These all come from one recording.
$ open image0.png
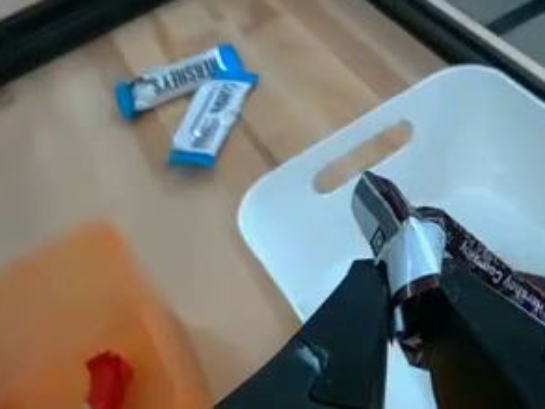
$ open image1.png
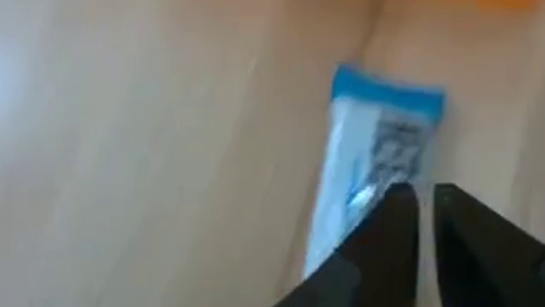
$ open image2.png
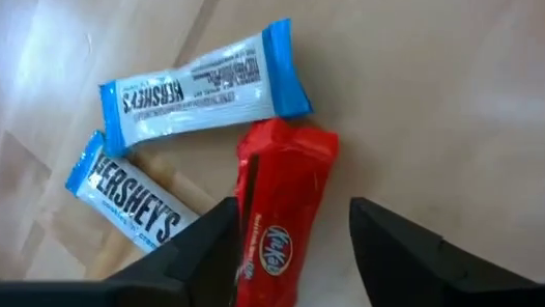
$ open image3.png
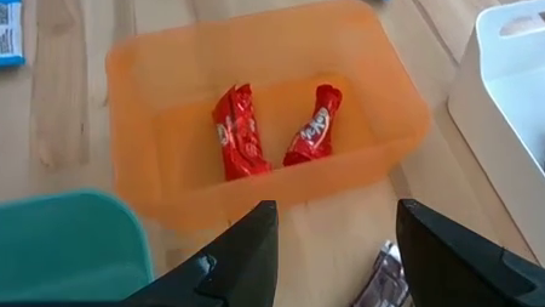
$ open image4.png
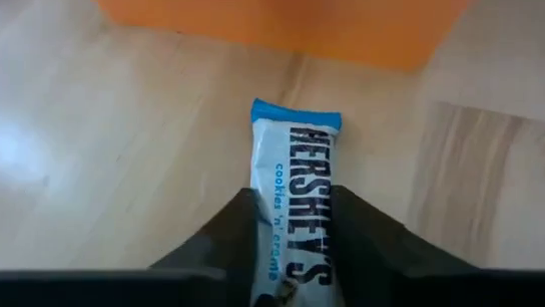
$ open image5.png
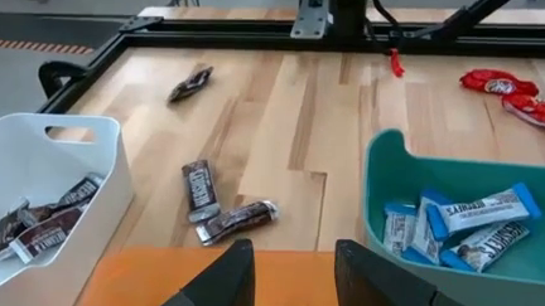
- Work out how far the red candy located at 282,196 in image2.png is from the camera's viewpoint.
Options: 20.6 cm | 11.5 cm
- 11.5 cm
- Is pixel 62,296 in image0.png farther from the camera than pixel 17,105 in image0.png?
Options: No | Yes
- No
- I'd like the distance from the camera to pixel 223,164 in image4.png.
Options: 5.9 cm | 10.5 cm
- 10.5 cm
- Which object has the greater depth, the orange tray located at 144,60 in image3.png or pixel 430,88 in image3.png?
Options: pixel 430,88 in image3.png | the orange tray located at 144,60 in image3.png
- pixel 430,88 in image3.png
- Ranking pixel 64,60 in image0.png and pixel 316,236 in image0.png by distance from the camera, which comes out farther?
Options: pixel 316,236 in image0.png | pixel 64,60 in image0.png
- pixel 64,60 in image0.png
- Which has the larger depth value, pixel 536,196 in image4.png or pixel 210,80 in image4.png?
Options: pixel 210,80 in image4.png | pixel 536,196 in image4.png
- pixel 210,80 in image4.png
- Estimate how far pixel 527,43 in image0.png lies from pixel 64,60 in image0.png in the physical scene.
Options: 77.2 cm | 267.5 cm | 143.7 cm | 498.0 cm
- 143.7 cm
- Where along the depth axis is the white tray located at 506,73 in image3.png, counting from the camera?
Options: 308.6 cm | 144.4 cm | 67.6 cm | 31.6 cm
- 31.6 cm
